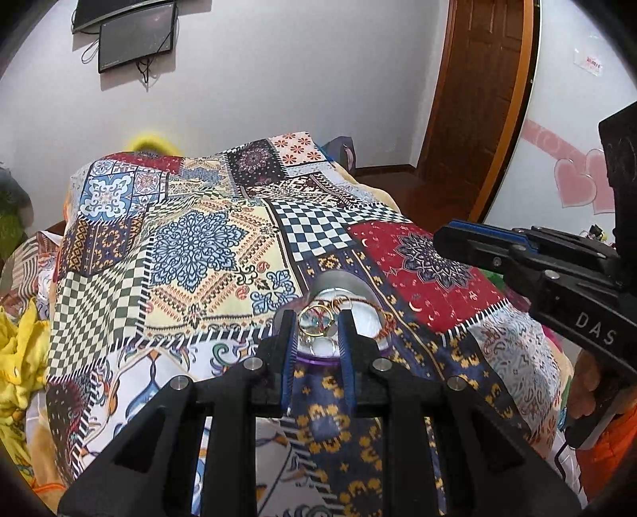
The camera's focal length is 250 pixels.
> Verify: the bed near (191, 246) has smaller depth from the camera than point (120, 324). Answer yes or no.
no
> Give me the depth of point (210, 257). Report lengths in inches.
10.1 inches
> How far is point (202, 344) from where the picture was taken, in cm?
18.7 centimetres
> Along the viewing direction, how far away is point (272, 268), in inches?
10.8 inches
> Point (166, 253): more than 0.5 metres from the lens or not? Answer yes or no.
no
